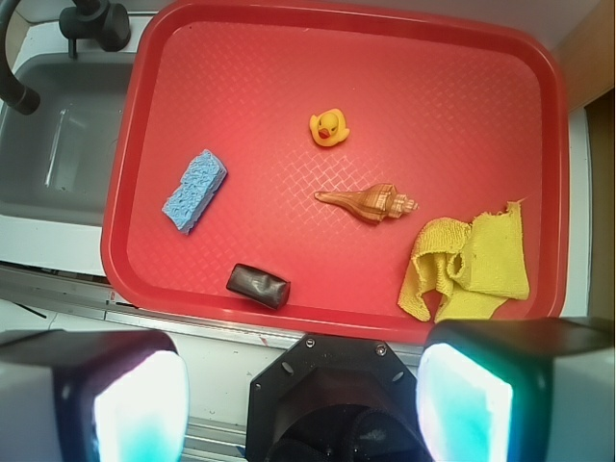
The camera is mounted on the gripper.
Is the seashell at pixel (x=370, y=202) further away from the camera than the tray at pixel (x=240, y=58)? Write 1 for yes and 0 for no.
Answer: 0
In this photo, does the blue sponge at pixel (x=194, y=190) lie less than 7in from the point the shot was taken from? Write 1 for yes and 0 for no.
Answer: 0
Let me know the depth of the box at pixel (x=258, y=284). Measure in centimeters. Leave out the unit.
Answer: 23.7
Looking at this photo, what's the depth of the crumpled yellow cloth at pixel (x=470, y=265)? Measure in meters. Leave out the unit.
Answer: 0.251
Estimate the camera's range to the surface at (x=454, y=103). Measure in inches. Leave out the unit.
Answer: 11.4
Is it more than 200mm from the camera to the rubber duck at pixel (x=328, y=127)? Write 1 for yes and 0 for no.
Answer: 1
